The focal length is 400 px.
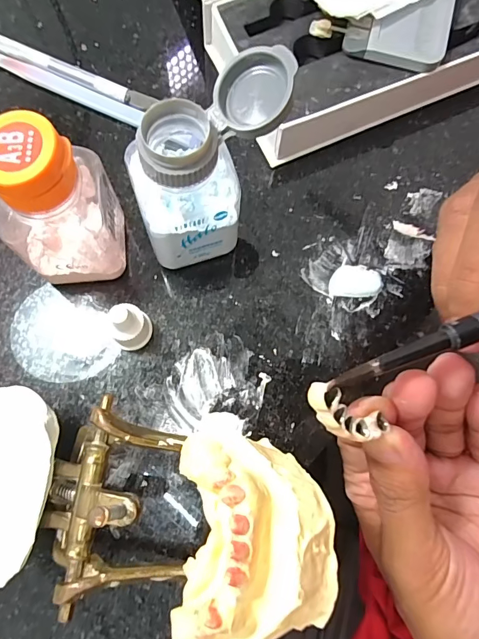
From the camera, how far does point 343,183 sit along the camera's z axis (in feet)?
0.727

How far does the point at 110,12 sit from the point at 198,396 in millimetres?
236

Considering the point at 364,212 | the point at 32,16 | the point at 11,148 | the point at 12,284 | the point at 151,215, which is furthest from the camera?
the point at 32,16

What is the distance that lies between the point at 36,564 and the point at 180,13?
0.303 metres

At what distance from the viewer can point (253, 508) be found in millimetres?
102

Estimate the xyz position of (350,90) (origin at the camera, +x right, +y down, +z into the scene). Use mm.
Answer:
(54, -113, 209)

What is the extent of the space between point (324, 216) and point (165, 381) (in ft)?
0.387

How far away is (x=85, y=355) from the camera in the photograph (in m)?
0.188

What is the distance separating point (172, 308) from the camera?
0.648ft

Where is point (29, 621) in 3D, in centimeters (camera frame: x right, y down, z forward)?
(-8.6, 12.4, 15.5)

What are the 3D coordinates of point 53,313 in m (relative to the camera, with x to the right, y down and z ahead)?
(-0.091, -0.003, 0.193)

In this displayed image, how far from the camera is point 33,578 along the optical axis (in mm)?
159

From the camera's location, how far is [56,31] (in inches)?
9.54

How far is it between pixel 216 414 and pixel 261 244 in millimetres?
89

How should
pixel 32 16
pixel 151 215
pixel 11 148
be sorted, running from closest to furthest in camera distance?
1. pixel 11 148
2. pixel 151 215
3. pixel 32 16

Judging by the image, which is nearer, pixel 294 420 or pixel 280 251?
pixel 294 420

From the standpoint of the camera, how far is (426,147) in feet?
0.757

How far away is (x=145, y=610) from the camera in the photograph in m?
0.158

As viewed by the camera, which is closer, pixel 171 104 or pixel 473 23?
pixel 171 104

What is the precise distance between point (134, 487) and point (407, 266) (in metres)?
0.169

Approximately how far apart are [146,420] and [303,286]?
10.0cm

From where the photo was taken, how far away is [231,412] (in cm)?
18.4

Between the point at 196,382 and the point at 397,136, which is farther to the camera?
the point at 397,136
